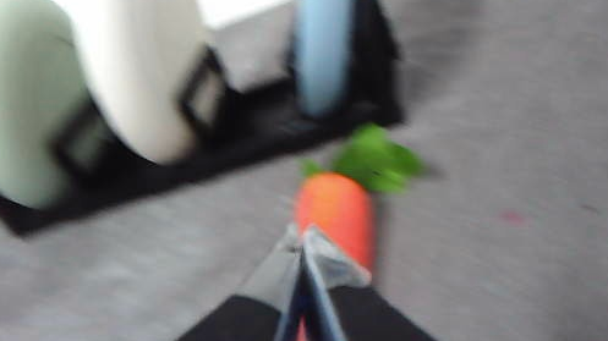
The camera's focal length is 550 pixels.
Does the rack at column 187, row 161 lie closer than 500 millimeters to the tips of the claw? Return JSON.
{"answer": true}
Tell me how much farther the gripper must advance to line up with the carrot at column 338, row 212. I need it in millimeters. Return JSON.
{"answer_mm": 163}
Guess how far the green plate at column 11, row 91 is from the lens. I need it in millimeters. Return JSON.
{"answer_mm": 437}
is the green plate at column 11, row 91 more right than the gripper fingers
Return JSON.
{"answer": false}
